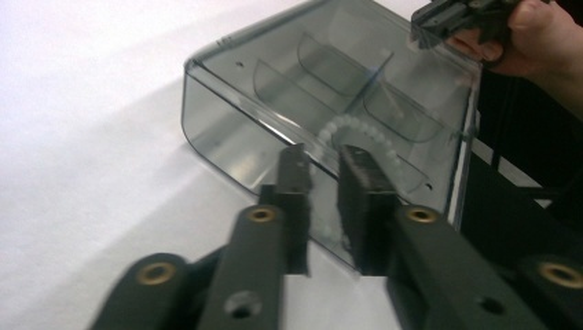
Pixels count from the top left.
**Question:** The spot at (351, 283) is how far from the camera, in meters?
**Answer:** About 0.139 m.

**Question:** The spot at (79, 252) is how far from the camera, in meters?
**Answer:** About 0.109 m.

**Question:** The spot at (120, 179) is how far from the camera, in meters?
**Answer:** About 0.131 m.

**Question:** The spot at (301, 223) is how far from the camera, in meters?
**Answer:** About 0.077 m.

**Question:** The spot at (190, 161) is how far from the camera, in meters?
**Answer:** About 0.149 m.

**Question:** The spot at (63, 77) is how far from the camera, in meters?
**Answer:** About 0.153 m.

